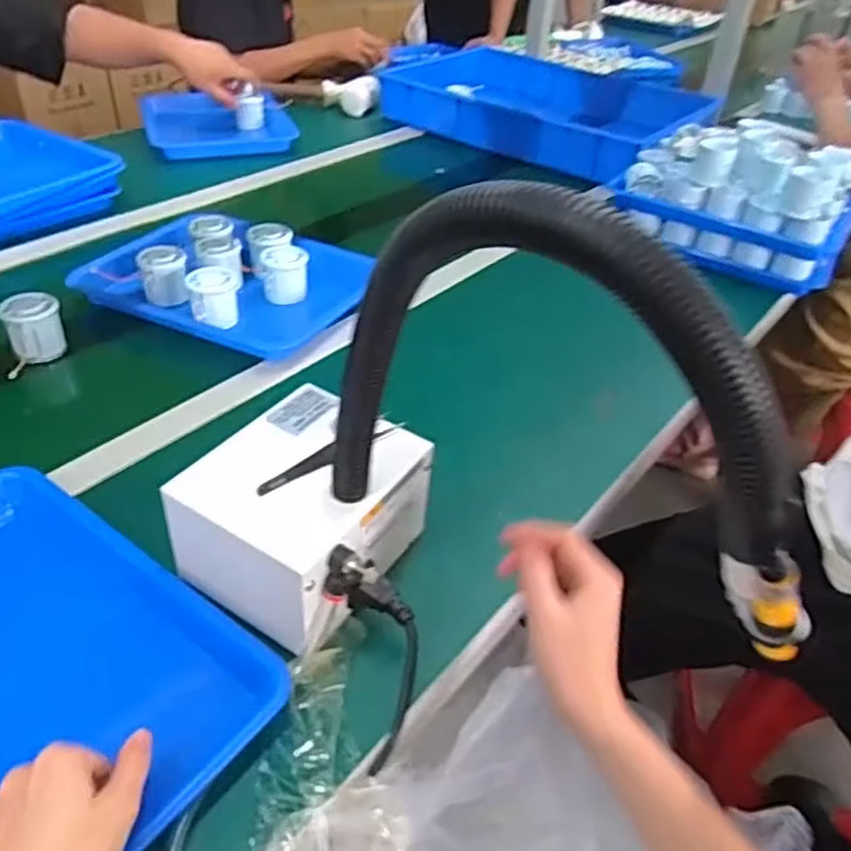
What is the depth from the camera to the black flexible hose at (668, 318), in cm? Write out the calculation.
Edges: (357, 314), (792, 474)
Actual size across the line of sight ≈ 23.3 cm
Size in the image = √((792 − 357)² + (474 − 314)²) = 463 px
Focal length ≈ 710 px
Distance = focal length × actual size / size in the image = 710 × 23.3 / 463 = 35.7 cm
